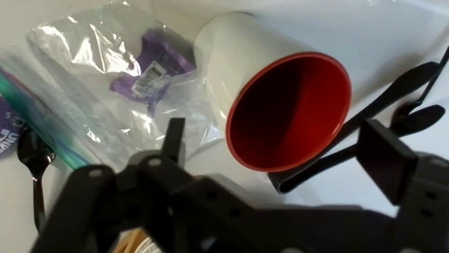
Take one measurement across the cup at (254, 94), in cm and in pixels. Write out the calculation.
Real span ≈ 11.4 cm
Edges: (197, 64), (334, 136)
Span in the image = √((334 - 197)² + (136 - 64)²) = 155 px
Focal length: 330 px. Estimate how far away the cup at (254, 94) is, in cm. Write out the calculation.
Depth = focal length × real span / span in the image = 330 × 11.4 / 155 = 24.3 cm
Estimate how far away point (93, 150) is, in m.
0.301
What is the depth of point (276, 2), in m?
0.285
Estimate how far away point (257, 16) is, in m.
0.286
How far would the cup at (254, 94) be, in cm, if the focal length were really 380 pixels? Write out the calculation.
Depth = focal length × real span / span in the image = 380 × 11.4 / 155 = 27.9 cm
